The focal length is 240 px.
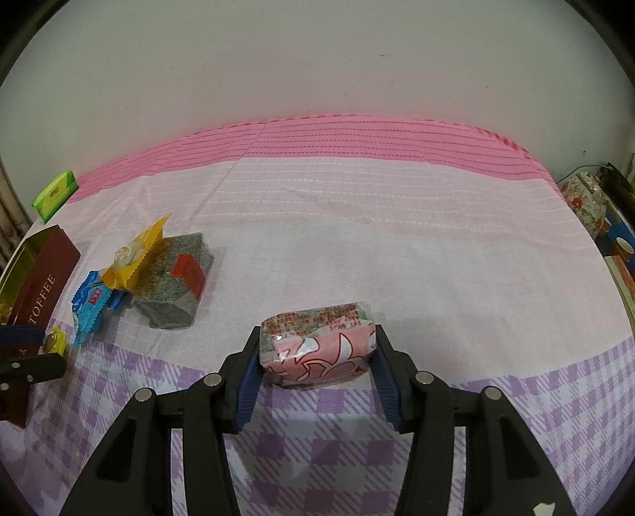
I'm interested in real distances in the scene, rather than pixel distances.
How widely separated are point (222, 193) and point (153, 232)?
0.098 metres

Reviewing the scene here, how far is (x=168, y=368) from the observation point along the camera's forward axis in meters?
0.113

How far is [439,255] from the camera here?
6.17 inches

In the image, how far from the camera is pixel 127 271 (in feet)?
0.385

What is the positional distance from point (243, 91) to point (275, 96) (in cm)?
5.6

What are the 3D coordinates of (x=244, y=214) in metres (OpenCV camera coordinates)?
(-0.060, -0.046, 0.196)

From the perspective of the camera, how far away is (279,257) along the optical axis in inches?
6.43

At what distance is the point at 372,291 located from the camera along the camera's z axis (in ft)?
0.464

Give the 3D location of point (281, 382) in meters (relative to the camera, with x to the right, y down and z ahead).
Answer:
(-0.015, 0.050, 0.099)

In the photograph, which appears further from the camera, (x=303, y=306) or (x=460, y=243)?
(x=460, y=243)

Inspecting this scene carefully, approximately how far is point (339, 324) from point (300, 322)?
0.016 m

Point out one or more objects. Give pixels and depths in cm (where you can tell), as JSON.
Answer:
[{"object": "pink-and-white wrapped snack", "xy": [317, 345], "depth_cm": 9.3}, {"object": "pink band", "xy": [317, 139]}]

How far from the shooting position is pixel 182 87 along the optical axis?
29.5cm

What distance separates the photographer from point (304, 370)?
0.094 m

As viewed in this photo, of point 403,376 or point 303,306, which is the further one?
point 303,306

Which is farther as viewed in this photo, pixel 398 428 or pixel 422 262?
pixel 422 262

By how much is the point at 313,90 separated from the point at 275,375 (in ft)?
1.299

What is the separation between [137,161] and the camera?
0.343 metres
